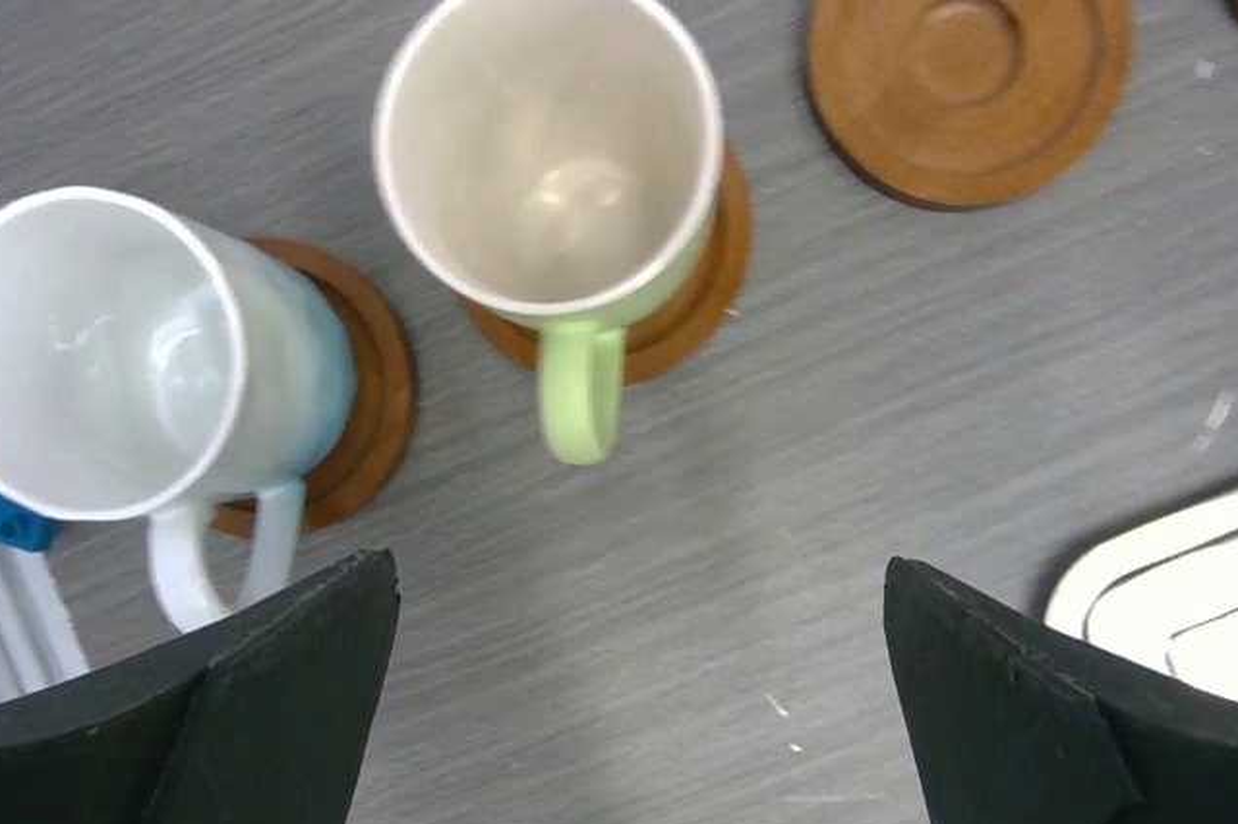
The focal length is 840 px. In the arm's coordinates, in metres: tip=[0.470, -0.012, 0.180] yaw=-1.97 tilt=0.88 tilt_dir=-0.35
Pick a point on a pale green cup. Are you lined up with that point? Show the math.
Pale green cup: at (546, 124)
Spot straight below the gripper: (672, 521)
Gap right in the image ~ -0.038 m
Gap up in the image ~ 0.125 m
Image right, in the arm's axes = (cos(yaw), sin(yaw)) = (cos(-1.97), sin(-1.97)) = (-0.389, -0.921)
Image up, in the arm's axes = (-sin(yaw), cos(yaw)) = (0.921, -0.389)
Move = gap right * image right + gap up * image up = -0.038 * (-0.389, -0.921) + 0.125 * (0.921, -0.389) = (0.130, -0.014) m
Goal = tip + move = (0.470, -0.012) + (0.130, -0.014) = (0.600, -0.026) m
Length of the move = sqrt(0.130**2 + (-0.014)**2) = 0.131 m
Lined up (within 0.02 m)? 0.131 >= 0.02, so no
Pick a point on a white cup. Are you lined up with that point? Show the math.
White cup: at (136, 349)
Spot straight below the gripper: (672, 521)
Gap right in the image ~ -0.172 m
Gap up in the image ~ 0.058 m
Image right, in the arm's axes = (cos(yaw), sin(yaw)) = (cos(-1.97), sin(-1.97)) = (-0.389, -0.921)
Image up, in the arm's axes = (-sin(yaw), cos(yaw)) = (0.921, -0.389)
Move = gap right * image right + gap up * image up = -0.172 * (-0.389, -0.921) + 0.058 * (0.921, -0.389) = (0.120, 0.136) m
Goal = tip + move = (0.470, -0.012) + (0.120, 0.136) = (0.590, 0.124) m
Length of the move = sqrt(0.120**2 + 0.136**2) = 0.181 m
Lined up (within 0.02 m)? 0.181 >= 0.02, so no
